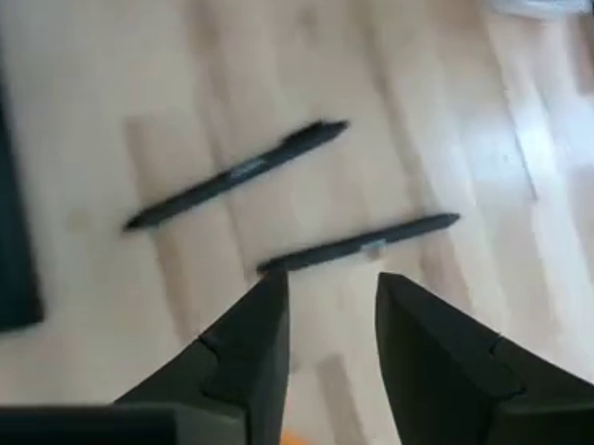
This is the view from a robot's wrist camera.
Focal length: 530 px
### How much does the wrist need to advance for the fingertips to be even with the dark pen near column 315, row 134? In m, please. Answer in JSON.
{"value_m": 0.214}

